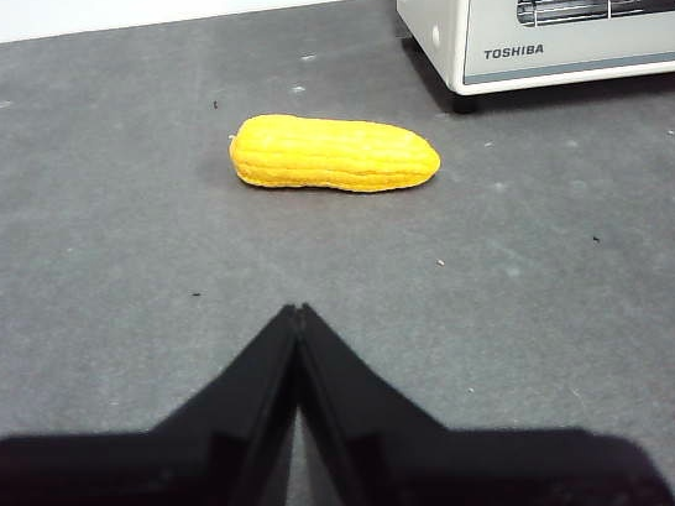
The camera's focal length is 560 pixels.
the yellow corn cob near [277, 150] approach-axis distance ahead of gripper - 243 mm
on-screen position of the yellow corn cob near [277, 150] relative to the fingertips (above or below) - Above
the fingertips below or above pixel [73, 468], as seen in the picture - Above
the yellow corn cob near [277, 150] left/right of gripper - Left
